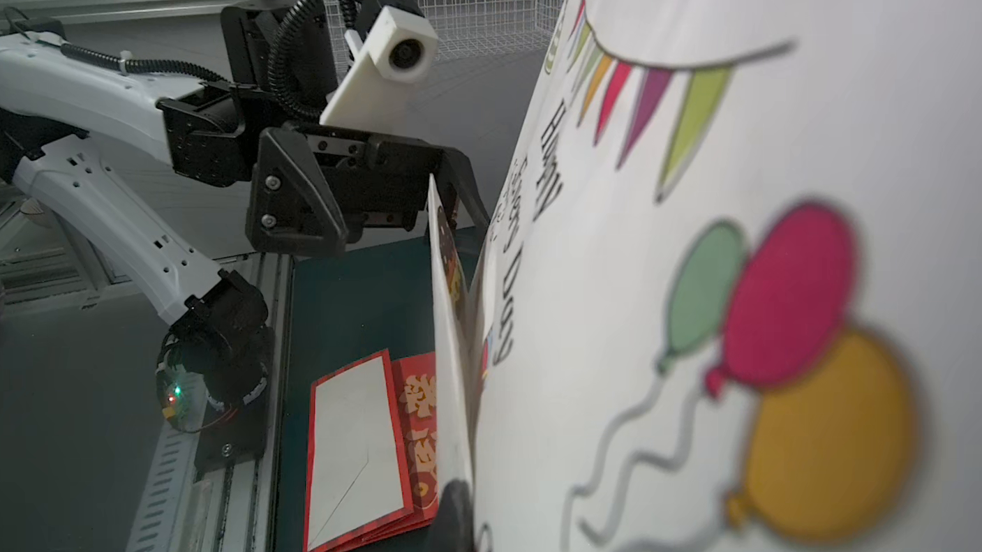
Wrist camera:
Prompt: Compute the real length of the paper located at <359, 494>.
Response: around 7.6 in

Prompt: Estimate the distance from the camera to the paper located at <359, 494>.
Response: The camera is 18.2 in from the paper located at <359, 494>.

